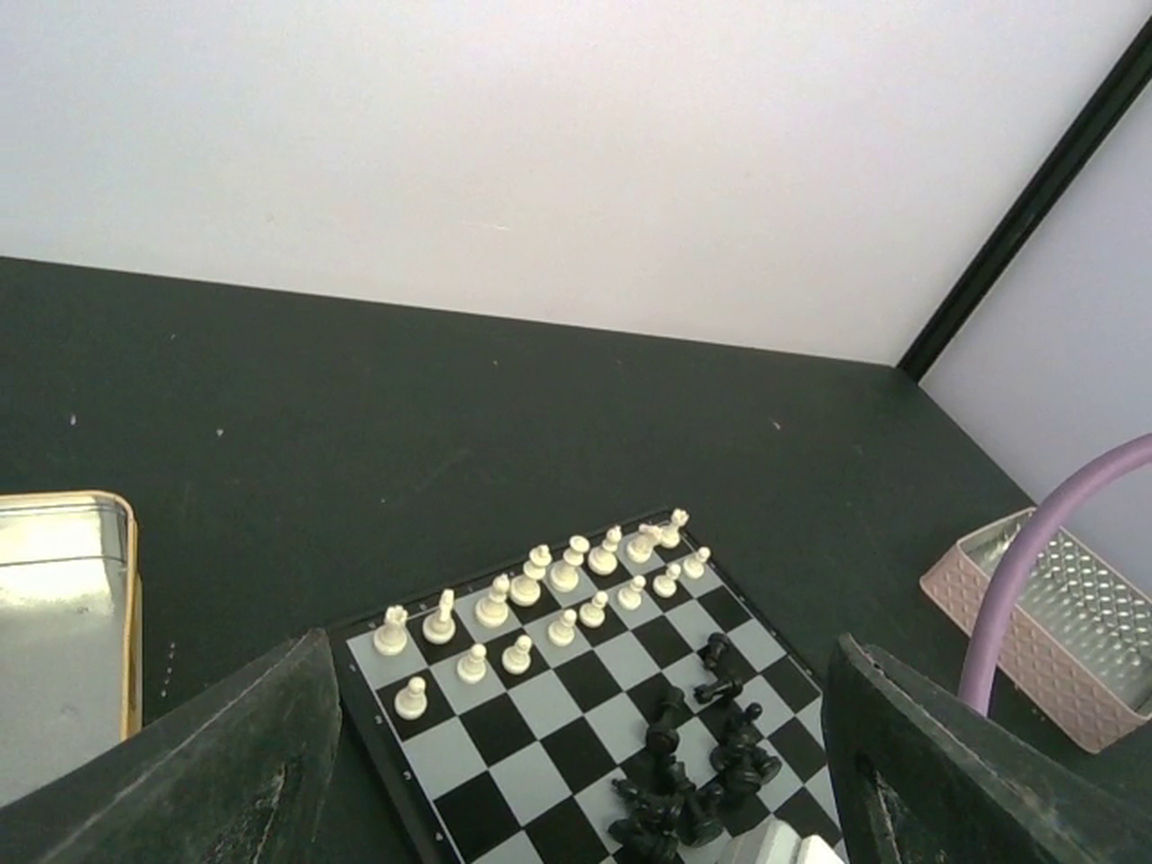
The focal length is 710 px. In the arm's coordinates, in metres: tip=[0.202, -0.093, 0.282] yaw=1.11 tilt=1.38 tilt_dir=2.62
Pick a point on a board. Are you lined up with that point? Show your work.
Board: at (497, 778)
Going straight down, the gripper lands: below the image
Gap right in the image ≈ 0.044 m
Gap up in the image ≈ 0.119 m
Image right, in the arm's axes = (cos(yaw), sin(yaw)) = (cos(1.11), sin(1.11)) = (0.445, 0.896)
Image up, in the arm's axes = (-sin(yaw), cos(yaw)) = (-0.896, 0.445)
Move = gap right · image right + gap up · image up = 0.044 · (0.445, 0.896) + 0.119 · (-0.896, 0.445) = (-0.087, 0.092) m
New position = tip + move = (0.202, -0.093) + (-0.087, 0.092) = (0.115, -0.001) m
Distance to move = √((-0.087)² + 0.092²) = 0.127 m
Lined up (within 0.02 m)? 0.127 ≥ 0.02, so no
